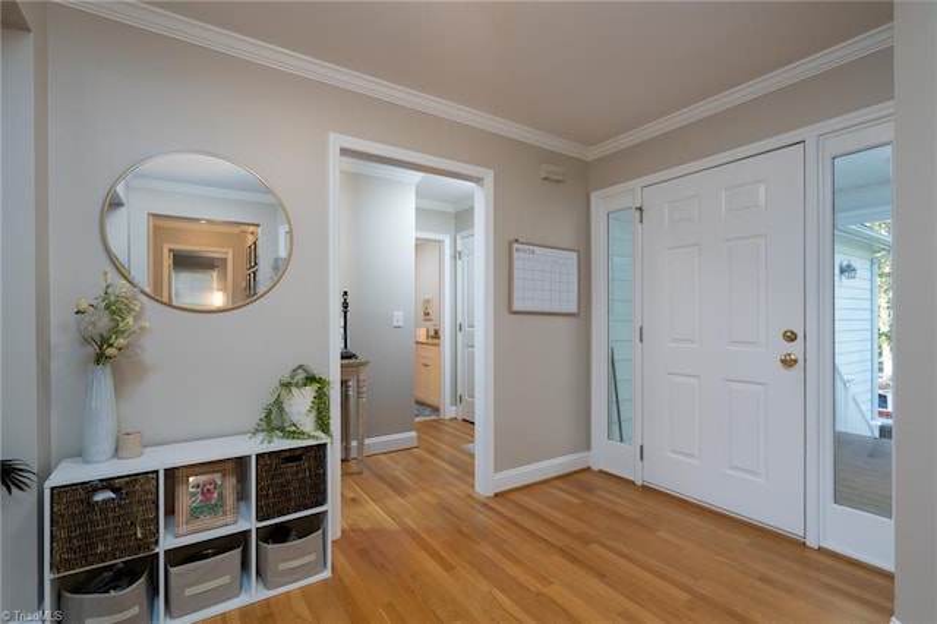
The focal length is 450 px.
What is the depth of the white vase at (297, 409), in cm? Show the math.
Edges: (307, 386), (307, 432)
True size: about 21.7 cm
Size in the image = 432 - 386 = 46 px
Distance = focal length * true size / size in the image = 450 * 21.7 / 46 = 212.3 cm
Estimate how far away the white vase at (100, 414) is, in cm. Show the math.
Edges: (102, 364), (98, 463)
True size: about 37.3 cm
Size in the image = sqrt((102 - 98)^2 + (463 - 364)^2) = 99 px
Distance = focal length * true size / size in the image = 450 * 37.3 / 99 = 169.5 cm
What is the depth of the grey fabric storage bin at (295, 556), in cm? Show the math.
Edges: (322, 514), (265, 588)
True size: about 40.8 cm
Size in the image = sqrt((322 - 265)^2 + (588 - 514)^2) = 93 px
Distance = focal length * true size / size in the image = 450 * 40.8 / 93 = 197.4 cm
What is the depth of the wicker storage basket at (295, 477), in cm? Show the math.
Edges: (325, 444), (257, 521)
True size: about 44.9 cm
Size in the image = sqrt((325 - 257)^2 + (521 - 444)^2) = 103 px
Distance = focal length * true size / size in the image = 450 * 44.9 / 103 = 196.2 cm
